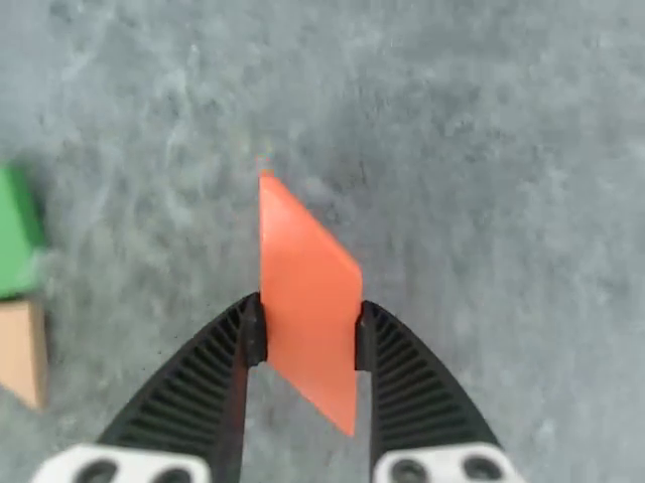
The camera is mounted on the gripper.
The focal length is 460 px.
depth from camera for the point at [515, 259]
Answer: approx. 18.0 cm
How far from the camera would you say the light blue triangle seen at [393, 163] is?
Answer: not in this picture
Range to the point at [123, 89]?
Answer: approx. 14.6 cm
Find the grey worktop and give the pixel.
Answer: [484, 151]
